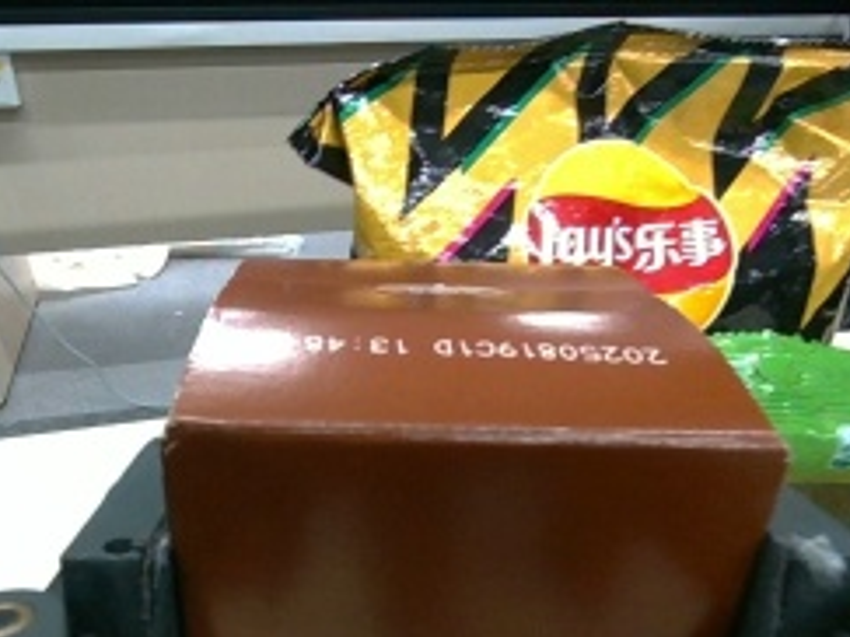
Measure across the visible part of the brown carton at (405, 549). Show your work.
Real size ≈ 5.6 cm
Opposite edges: (176, 549), (753, 549)
Apparent size = 753 - 176 = 577 px
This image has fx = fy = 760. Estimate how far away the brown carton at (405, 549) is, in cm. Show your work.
Depth = focal length * real size / apparent size = 760 * 5.6 / 577 = 7.4 cm
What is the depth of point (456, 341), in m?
0.08
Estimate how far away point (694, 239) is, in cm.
19.1
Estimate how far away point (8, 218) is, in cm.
135.0
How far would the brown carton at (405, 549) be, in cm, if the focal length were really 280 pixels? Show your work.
Depth = focal length * real size / apparent size = 280 * 5.6 / 577 = 2.7 cm
